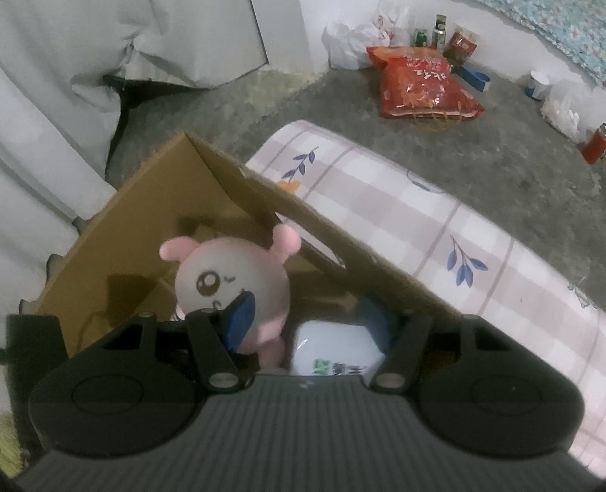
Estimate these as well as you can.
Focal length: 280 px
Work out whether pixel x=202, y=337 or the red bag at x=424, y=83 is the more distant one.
The red bag at x=424, y=83
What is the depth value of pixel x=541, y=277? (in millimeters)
210mm
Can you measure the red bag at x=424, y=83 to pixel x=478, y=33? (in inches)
24.7in
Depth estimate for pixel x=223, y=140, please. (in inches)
39.5in
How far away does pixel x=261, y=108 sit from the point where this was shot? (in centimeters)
106.3cm
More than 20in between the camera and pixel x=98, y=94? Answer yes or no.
Yes
